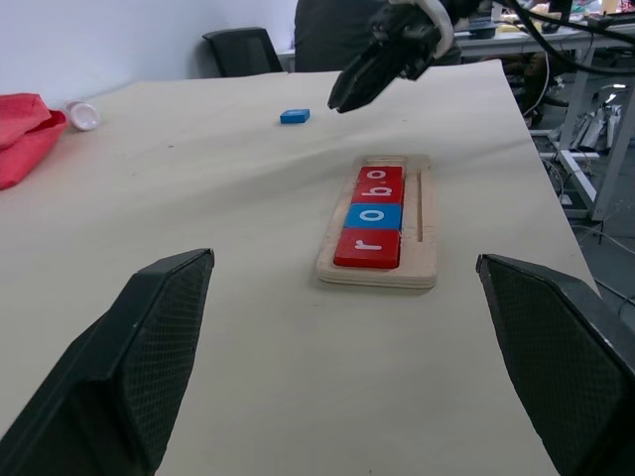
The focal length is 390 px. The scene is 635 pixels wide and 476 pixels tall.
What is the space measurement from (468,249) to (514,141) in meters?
0.181

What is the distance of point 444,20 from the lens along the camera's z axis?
286 mm

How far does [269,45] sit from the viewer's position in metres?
1.157

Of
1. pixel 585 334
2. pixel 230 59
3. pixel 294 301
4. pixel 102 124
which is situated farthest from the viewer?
pixel 230 59

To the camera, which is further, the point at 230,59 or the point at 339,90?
the point at 230,59

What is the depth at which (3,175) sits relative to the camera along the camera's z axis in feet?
1.257

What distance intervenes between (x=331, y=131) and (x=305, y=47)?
2.379 feet

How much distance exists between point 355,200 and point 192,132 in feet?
0.972

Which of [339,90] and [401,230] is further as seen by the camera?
[339,90]

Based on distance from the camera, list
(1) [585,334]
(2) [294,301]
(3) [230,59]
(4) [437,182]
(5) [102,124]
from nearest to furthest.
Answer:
(1) [585,334] < (2) [294,301] < (4) [437,182] < (5) [102,124] < (3) [230,59]

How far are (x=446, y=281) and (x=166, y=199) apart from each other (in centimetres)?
22.2

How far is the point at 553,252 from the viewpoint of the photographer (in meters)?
0.202

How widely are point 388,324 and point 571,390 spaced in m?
0.105

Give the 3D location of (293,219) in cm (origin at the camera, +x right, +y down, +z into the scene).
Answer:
(-1.6, -1.4, 25.8)

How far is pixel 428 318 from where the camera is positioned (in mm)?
169

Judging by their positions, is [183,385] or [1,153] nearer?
[183,385]

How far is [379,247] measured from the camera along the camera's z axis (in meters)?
0.201

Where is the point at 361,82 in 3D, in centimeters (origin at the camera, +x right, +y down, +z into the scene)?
(3.7, -13.0, 31.8)

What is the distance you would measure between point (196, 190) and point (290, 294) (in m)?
0.160

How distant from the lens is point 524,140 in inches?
13.29

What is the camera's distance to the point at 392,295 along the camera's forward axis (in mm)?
185

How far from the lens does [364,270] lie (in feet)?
0.634

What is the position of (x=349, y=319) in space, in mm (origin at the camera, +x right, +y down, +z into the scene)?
(15, 35, 174)
